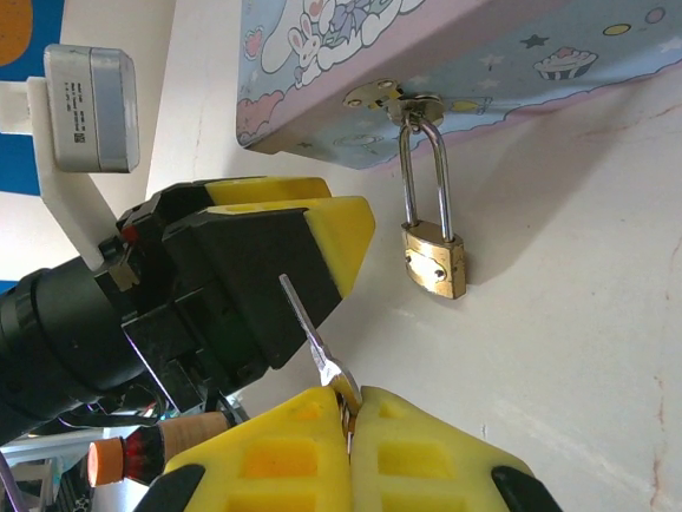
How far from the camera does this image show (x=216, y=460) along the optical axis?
0.065m

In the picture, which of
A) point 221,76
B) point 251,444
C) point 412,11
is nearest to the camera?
point 251,444

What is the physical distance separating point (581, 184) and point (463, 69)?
0.196 ft

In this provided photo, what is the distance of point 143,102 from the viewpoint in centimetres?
68.2

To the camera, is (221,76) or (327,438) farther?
(221,76)

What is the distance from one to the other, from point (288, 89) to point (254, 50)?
0.046m

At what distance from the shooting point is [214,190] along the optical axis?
8.82 inches

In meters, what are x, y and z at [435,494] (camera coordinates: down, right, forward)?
(0.030, 0.012, 0.059)

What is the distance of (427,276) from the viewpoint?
198mm

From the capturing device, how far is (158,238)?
180 millimetres

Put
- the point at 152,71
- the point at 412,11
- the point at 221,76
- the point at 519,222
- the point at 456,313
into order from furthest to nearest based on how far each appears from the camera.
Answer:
the point at 152,71
the point at 221,76
the point at 456,313
the point at 519,222
the point at 412,11

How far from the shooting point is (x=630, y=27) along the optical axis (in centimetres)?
11.8

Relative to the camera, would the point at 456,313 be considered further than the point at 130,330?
Yes

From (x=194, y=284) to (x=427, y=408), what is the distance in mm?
117

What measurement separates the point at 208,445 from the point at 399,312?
16.4cm

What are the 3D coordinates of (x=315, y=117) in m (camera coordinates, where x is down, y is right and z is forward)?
(-0.052, -0.009, 0.173)

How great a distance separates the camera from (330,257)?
0.166 m

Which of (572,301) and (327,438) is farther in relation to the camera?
(572,301)

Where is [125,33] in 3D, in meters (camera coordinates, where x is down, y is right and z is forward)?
(-0.316, -0.306, 0.648)

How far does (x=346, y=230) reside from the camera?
173mm

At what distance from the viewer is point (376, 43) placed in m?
0.137

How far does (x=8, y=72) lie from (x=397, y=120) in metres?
0.645

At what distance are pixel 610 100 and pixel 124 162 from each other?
0.170m
